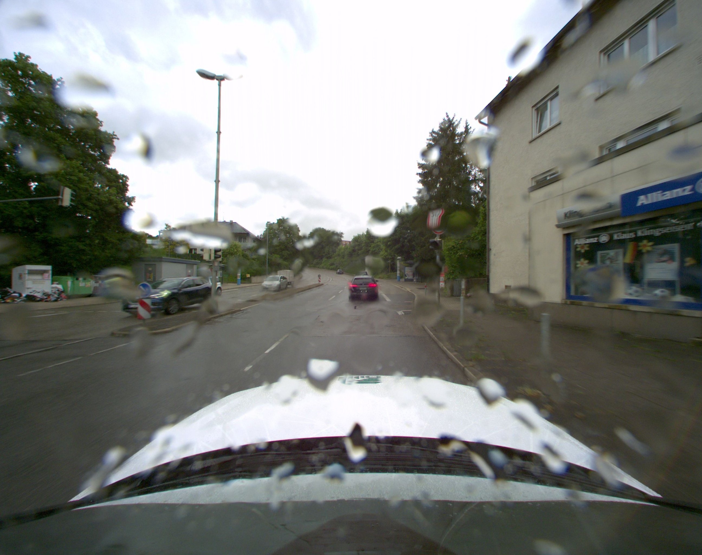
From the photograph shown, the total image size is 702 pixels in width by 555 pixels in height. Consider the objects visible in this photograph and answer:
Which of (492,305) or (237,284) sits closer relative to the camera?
(492,305)

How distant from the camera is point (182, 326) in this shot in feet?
27.2

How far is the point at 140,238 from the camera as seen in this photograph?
26.9m

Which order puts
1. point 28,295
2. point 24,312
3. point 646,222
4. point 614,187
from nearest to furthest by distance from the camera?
point 646,222, point 614,187, point 24,312, point 28,295

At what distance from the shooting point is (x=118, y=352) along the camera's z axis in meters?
7.30

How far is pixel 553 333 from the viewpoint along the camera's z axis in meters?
5.97

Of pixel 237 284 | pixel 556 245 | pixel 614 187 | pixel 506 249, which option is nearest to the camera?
pixel 614 187

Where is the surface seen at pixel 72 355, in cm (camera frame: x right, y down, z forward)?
(-598, 165, 554)

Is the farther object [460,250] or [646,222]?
[460,250]

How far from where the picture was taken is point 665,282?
5188 mm

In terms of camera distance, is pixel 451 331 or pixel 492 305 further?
pixel 492 305

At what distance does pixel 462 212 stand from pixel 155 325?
36.4ft

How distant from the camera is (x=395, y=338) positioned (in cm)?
660

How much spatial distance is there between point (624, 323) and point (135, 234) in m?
34.7

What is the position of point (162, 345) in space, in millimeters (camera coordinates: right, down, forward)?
(-5746, 2046, 7819)

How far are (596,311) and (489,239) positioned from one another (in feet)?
24.2

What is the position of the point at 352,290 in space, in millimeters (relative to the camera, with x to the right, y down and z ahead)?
(-192, 872, 15708)

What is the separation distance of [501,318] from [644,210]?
444cm

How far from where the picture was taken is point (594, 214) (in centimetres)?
590

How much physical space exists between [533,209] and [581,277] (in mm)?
2445

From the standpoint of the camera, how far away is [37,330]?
8466 mm

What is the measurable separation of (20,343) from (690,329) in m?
14.3

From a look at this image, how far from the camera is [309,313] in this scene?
11142 mm
